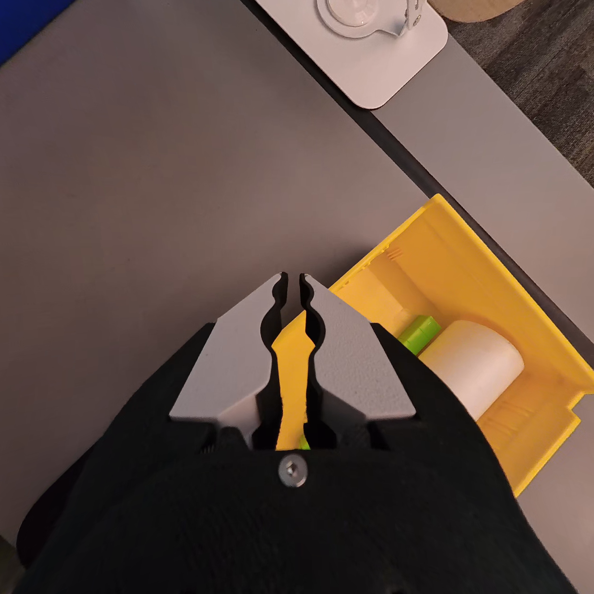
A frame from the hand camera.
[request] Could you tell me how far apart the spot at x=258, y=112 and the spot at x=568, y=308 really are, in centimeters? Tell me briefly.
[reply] About 45 cm.
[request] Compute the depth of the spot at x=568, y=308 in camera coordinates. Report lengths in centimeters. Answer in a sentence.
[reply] It's about 32 cm away.
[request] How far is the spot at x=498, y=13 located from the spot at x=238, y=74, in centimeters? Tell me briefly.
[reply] 25 cm or so.
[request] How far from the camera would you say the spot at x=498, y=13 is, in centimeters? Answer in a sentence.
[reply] It's roughly 17 cm from the lens.
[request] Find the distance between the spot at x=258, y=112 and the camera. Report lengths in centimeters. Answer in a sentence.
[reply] The depth is 29 cm.
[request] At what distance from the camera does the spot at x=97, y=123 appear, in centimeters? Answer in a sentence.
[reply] The depth is 27 cm.
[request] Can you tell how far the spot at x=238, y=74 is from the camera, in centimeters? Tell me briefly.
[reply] Looks like 29 cm.
